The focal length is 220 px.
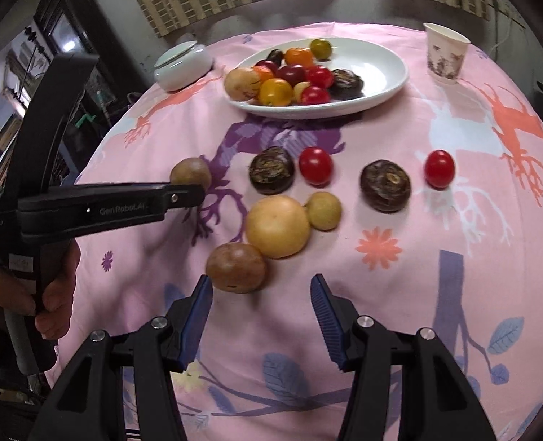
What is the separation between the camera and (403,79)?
0.578 ft

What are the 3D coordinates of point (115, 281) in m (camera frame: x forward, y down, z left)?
(0.199, 0.069, 0.177)

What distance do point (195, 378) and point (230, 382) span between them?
0.099 feet

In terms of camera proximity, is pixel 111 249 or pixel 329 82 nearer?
pixel 329 82

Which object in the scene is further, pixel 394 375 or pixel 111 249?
pixel 111 249

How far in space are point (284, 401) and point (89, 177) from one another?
486mm

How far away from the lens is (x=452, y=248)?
125 millimetres

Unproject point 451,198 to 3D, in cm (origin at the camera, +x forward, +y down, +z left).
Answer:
(14.1, -1.9, -15.3)

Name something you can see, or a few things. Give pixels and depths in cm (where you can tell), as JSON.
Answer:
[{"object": "cup", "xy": [446, 54]}, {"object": "cherry tomatoes", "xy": [315, 165], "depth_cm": 16.9}, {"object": "tablecloth", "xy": [419, 225], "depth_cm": 14.3}]

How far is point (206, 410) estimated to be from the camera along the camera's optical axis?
11.6 cm

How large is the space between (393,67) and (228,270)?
0.32 m

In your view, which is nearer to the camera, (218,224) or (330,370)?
(330,370)

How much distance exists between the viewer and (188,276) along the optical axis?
0.585 ft

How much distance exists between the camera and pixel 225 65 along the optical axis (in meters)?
0.37

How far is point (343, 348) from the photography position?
69 millimetres

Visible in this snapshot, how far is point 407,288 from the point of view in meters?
0.13

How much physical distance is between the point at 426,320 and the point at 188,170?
0.718ft

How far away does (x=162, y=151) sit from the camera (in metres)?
0.28
